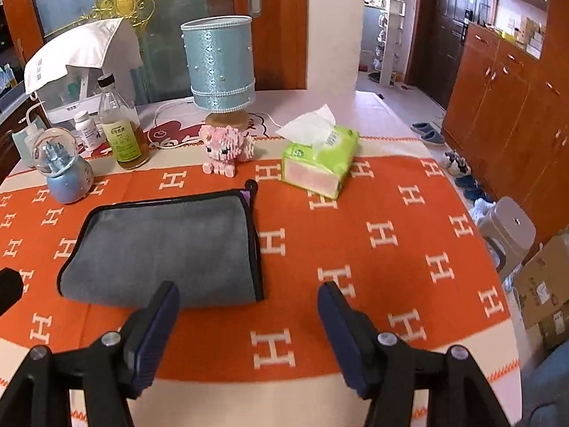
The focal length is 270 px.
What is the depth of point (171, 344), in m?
0.285
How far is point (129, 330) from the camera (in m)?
0.085
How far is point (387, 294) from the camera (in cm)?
30.5
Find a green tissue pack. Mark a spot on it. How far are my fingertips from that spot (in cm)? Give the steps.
Where the fingertips would meet: at (250, 289), depth ≈ 12.9 cm
Green tissue pack: at (318, 170), depth ≈ 38.9 cm
Ahead = object depth − fingertip depth = 38.9 − 12.9 = 26.0 cm
Right of the fingertips ≈ 10.5 cm
Down from the fingertips ≈ -10.4 cm
Distance = √(ahead² + right² + down²) = √(26.0² + 10.5² + (-10.4)²) = 29.9 cm
